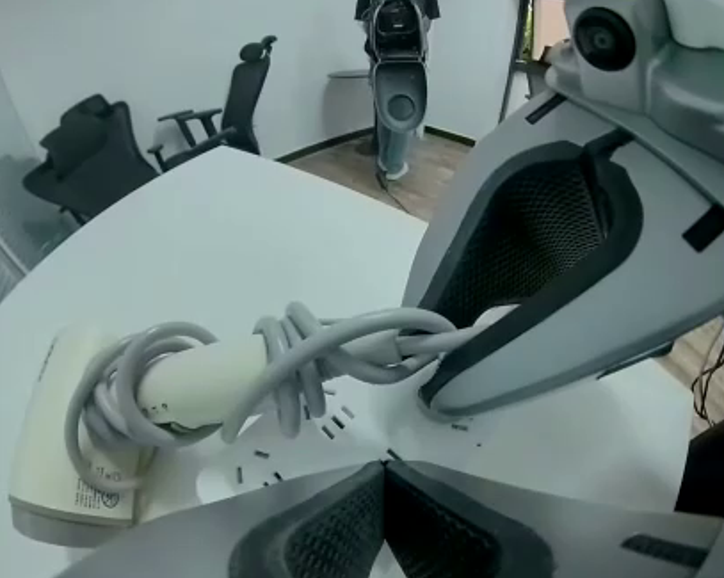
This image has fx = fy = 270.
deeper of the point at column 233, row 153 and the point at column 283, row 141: the point at column 283, row 141
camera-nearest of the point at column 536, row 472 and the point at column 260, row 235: the point at column 536, row 472
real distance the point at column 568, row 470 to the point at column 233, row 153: 64.2 centimeters
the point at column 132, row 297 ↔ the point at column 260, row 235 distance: 15.1 centimeters
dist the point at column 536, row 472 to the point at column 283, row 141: 280.3 centimeters
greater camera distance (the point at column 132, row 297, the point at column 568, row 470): the point at column 132, row 297
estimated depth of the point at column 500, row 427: 15.1 centimeters
